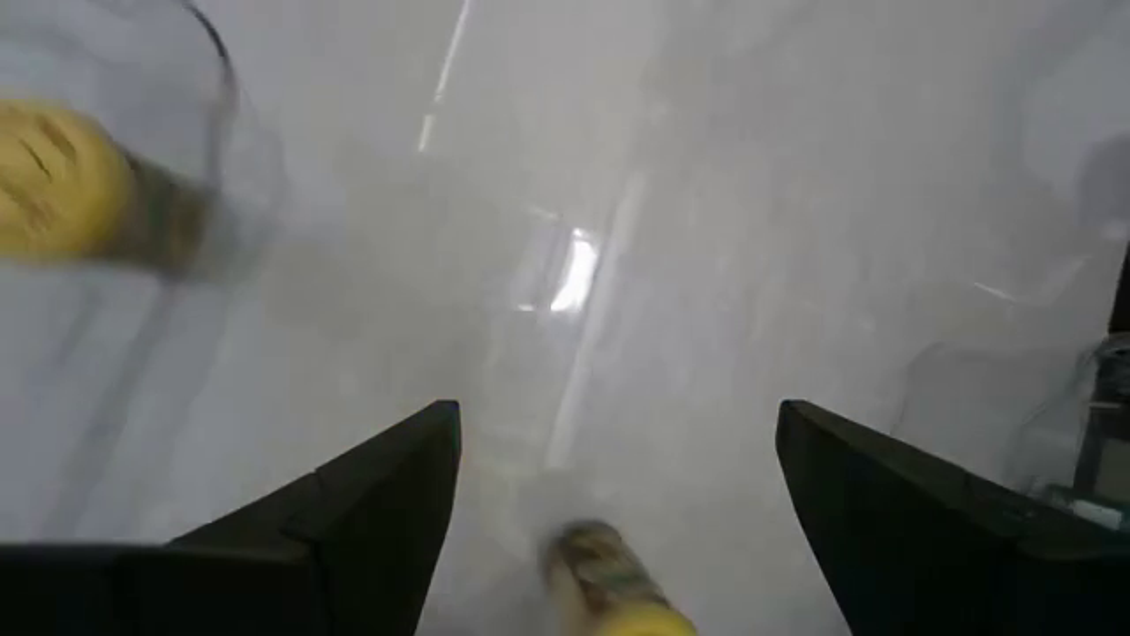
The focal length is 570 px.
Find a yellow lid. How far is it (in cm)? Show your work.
Position in the image: (64, 168)
Edges: (66, 108), (66, 257)
Size in pixels = 257 - 108 = 149 px
Actual size: about 4.7 cm
Distance = focal length * actual size / size in pixels = 570 * 4.7 / 149 = 18.0 cm
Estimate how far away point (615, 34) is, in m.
0.321
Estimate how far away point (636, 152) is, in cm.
32.5
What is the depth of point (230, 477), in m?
0.284
